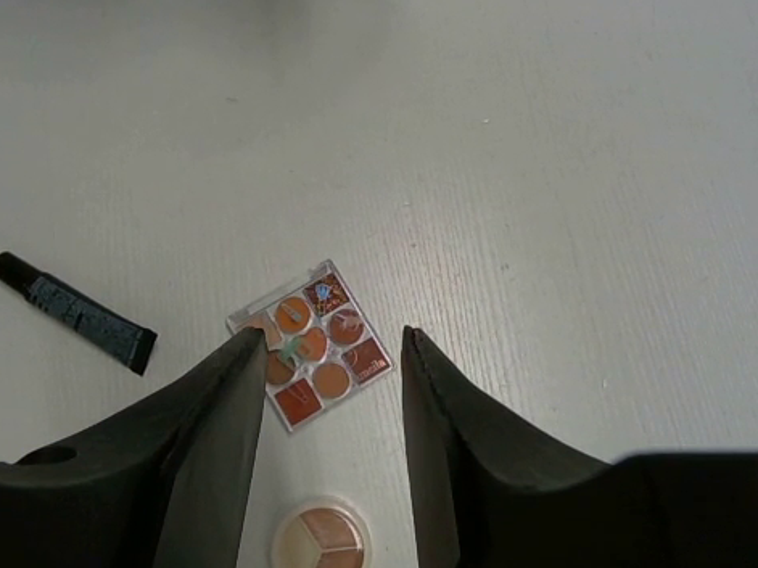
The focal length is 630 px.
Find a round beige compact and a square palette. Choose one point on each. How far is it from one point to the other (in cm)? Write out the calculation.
Round beige compact: at (321, 544), depth ≈ 30.6 cm
Square palette: at (329, 353), depth ≈ 34.1 cm
Gap across the image ≈ 8.9 cm
Depth gap = 34.1 - 30.6 = 3.5 cm
Distance = √(gap across the image² + depth gap²) = √(8.9² + 3.5²) = 9.6 cm
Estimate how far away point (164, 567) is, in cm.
7.4
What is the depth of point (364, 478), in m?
0.33
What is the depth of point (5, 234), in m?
0.35
